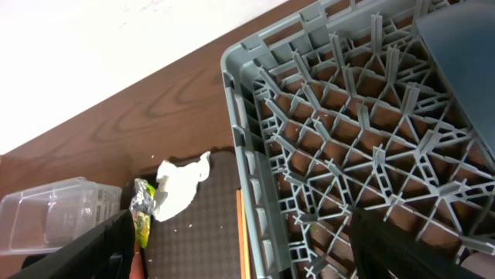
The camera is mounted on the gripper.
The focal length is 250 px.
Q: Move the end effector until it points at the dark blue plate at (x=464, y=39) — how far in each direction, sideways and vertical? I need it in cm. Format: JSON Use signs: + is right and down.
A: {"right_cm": 14, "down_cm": -6}
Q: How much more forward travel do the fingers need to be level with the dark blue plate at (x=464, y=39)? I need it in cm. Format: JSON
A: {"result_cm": 10}
